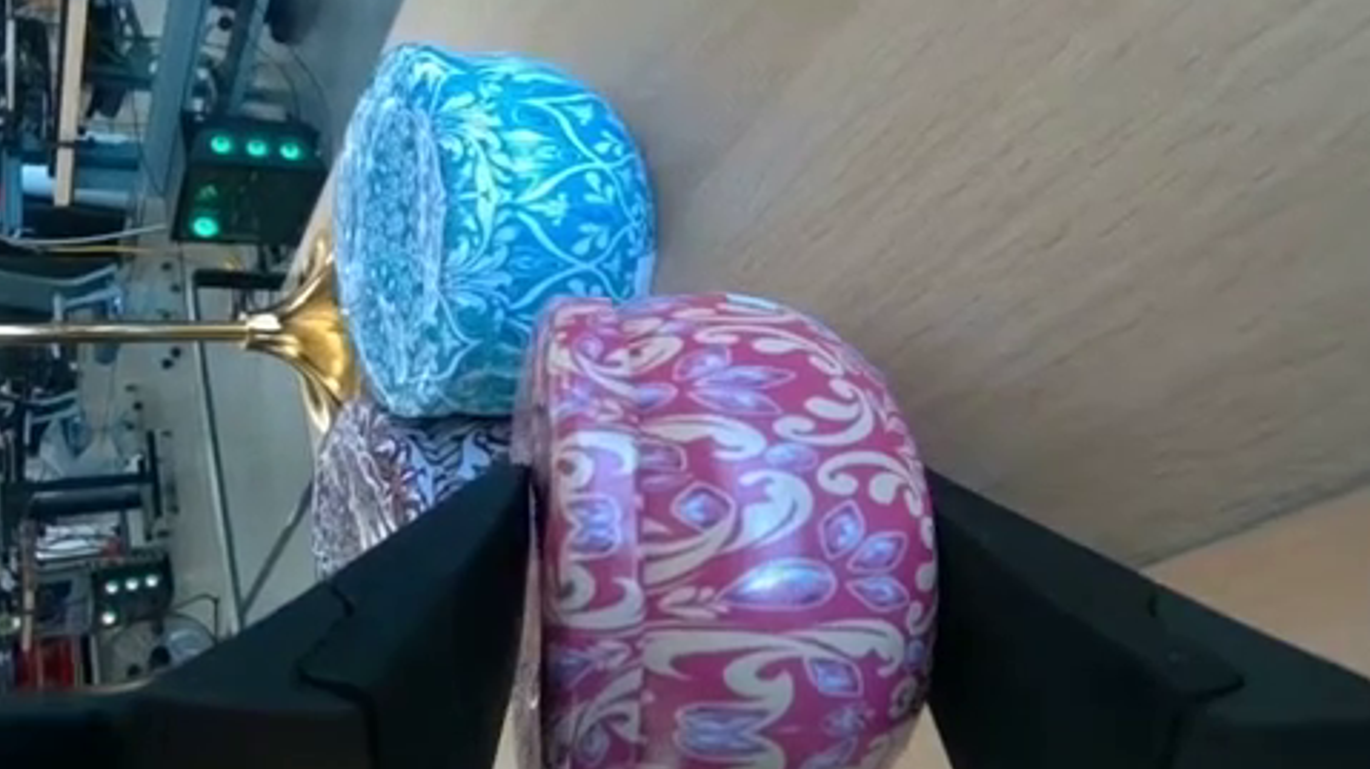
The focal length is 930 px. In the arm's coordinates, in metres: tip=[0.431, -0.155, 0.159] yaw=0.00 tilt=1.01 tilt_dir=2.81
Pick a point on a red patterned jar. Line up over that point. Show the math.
Red patterned jar: pixel (713, 441)
Where the gripper would land: (864, 481)
Offset right in the picture ≈ 0.016 m (measured in the arm's xy plane; from this camera angle, the point appears left of the landing spot)
Offset up in the picture ≈ 0.012 m
Picture right, in the arm's axes = (cos(yaw), sin(yaw)) = (cos(0.00), sin(0.00)) = (1.000, 0.000)
Picture up, in the arm's axes = (-sin(yaw), cos(yaw)) = (0.000, 1.000)
Move = offset right × picture right + offset up × picture up = 0.016 × (1.000, 0.000) + 0.012 × (0.000, 1.000) = (0.016, 0.012) m
Goal = tip + move = (0.431, -0.155) + (0.016, 0.012) = (0.447, -0.143) m
Distance to move = √(0.016² + 0.012²) = 0.02000 m
Lined up before the move (within 0.02 m)? 0.02000 ≥ 0.02, so no
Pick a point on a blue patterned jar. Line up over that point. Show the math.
Blue patterned jar: pixel (493, 172)
Where the gripper would land: (864, 481)
Offset right in the picture ≈ -0.039 m
Offset up in the picture ≈ 0.042 m
Picture right, in the arm's axes = (cos(yaw), sin(yaw)) = (cos(0.00), sin(0.00)) = (1.000, 0.000)
Picture up, in the arm's axes = (-sin(yaw), cos(yaw)) = (0.000, 1.000)
Move = offset right × picture right + offset up × picture up = -0.039 × (1.000, 0.000) + 0.042 × (0.000, 1.000) = (-0.039, 0.042) m
Goal = tip + move = (0.431, -0.155) + (-0.039, 0.042) = (0.392, -0.113) m
Distance to move = √((-0.039)² + 0.042²) = 0.057 m
Lined up before the move (within 0.02 m)? 0.057 ≥ 0.02, so no
